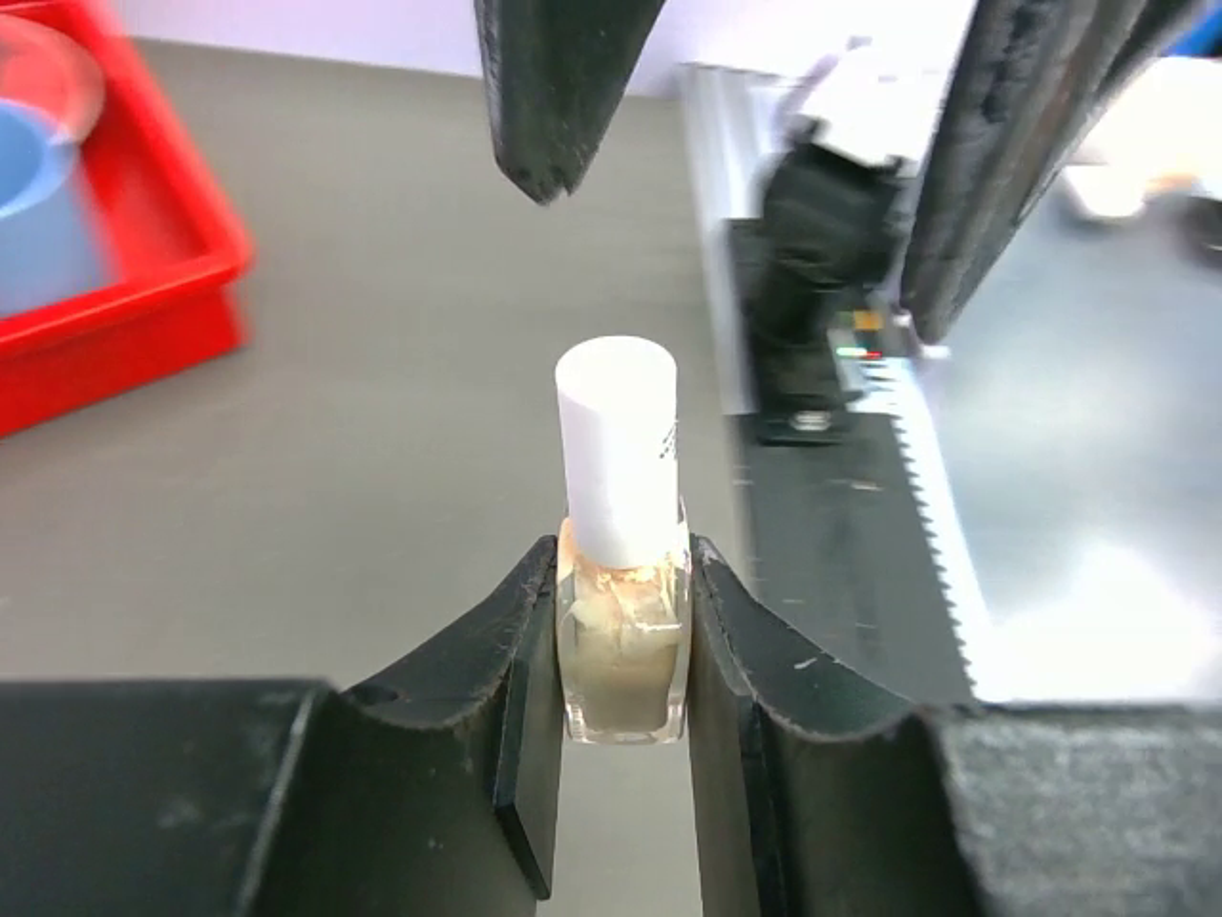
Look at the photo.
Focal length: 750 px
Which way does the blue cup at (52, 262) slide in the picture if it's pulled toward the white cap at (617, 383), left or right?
Right.
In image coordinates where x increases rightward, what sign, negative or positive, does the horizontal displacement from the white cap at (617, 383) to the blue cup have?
Negative.
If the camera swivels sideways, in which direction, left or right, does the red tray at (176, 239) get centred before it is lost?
Left.
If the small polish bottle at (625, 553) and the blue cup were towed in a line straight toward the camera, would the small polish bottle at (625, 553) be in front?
Yes.
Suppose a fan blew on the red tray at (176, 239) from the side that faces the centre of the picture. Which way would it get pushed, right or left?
Left.
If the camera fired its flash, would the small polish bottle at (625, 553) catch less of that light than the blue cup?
No.
